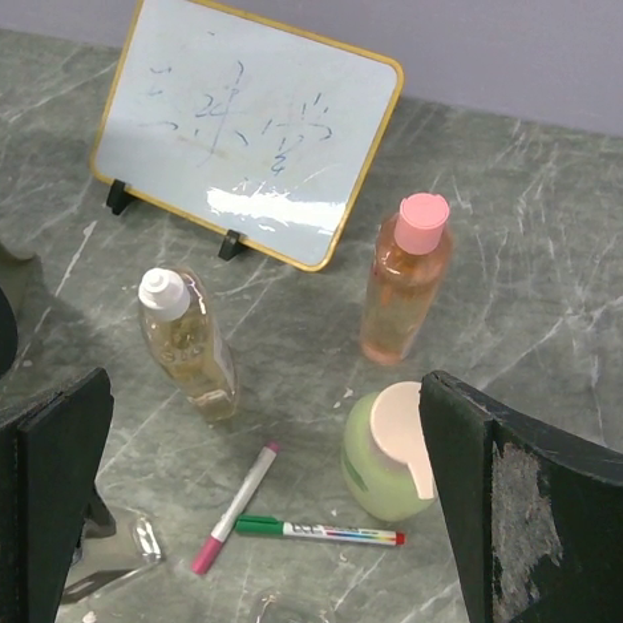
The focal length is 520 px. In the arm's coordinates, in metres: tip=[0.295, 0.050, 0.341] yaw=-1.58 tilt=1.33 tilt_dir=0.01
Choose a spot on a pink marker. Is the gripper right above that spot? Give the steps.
Pink marker: at (262, 465)
Where the gripper would land: (308, 500)
Error right in the image ≈ -0.039 m
Error up in the image ≈ 0.029 m
Image right, in the arm's axes = (cos(yaw), sin(yaw)) = (cos(-1.58), sin(-1.58)) = (-0.009, -1.000)
Image up, in the arm's axes = (-sin(yaw), cos(yaw)) = (1.000, -0.009)
Move = error right × image right + error up × image up = -0.039 × (-0.009, -1.000) + 0.029 × (1.000, -0.009) = (0.029, 0.039) m
Target = tip + move = (0.295, 0.050) + (0.029, 0.039) = (0.324, 0.089) m
Distance to move = √(0.029² + 0.039²) = 0.049 m
Lined up (within 0.02 m)? 0.049 ≥ 0.02, so no
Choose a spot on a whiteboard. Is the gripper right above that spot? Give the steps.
Whiteboard: at (243, 125)
Where the gripper would land: (308, 500)
Error right in the image ≈ -0.056 m
Error up in the image ≈ 0.350 m
Image right, in the arm's axes = (cos(yaw), sin(yaw)) = (cos(-1.58), sin(-1.58)) = (-0.009, -1.000)
Image up, in the arm's axes = (-sin(yaw), cos(yaw)) = (1.000, -0.009)
Move = error right × image right + error up × image up = -0.056 × (-0.009, -1.000) + 0.350 × (1.000, -0.009) = (0.351, 0.053) m
Target = tip + move = (0.295, 0.050) + (0.351, 0.053) = (0.646, 0.103) m
Distance to move = √(0.351² + 0.053²) = 0.355 m
Lined up (within 0.02 m)? 0.355 ≥ 0.02, so no
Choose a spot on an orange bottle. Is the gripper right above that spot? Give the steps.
Orange bottle: at (415, 239)
Where the gripper would land: (308, 500)
Error right in the image ≈ 0.078 m
Error up in the image ≈ 0.140 m
Image right, in the arm's axes = (cos(yaw), sin(yaw)) = (cos(-1.58), sin(-1.58)) = (-0.009, -1.000)
Image up, in the arm's axes = (-sin(yaw), cos(yaw)) = (1.000, -0.009)
Move = error right × image right + error up × image up = 0.078 × (-0.009, -1.000) + 0.140 × (1.000, -0.009) = (0.139, -0.079) m
Target = tip + move = (0.295, 0.050) + (0.139, -0.079) = (0.434, -0.029) m
Distance to move = √(0.139² + (-0.079)²) = 0.160 m
Lined up (within 0.02 m)? 0.160 ≥ 0.02, so no
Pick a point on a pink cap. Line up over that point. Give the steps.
Pink cap: at (424, 213)
Where the gripper would land: (308, 500)
Error right in the image ≈ 0.083 m
Error up in the image ≈ 0.150 m
Image right, in the arm's axes = (cos(yaw), sin(yaw)) = (cos(-1.58), sin(-1.58)) = (-0.009, -1.000)
Image up, in the arm's axes = (-sin(yaw), cos(yaw)) = (1.000, -0.009)
Move = error right × image right + error up × image up = 0.083 × (-0.009, -1.000) + 0.150 × (1.000, -0.009) = (0.149, -0.084) m
Target = tip + move = (0.295, 0.050) + (0.149, -0.084) = (0.444, -0.034) m
Distance to move = √(0.149² + (-0.084)²) = 0.171 m
Lined up to begin with (within 0.02 m)? 0.171 ≥ 0.02, so no
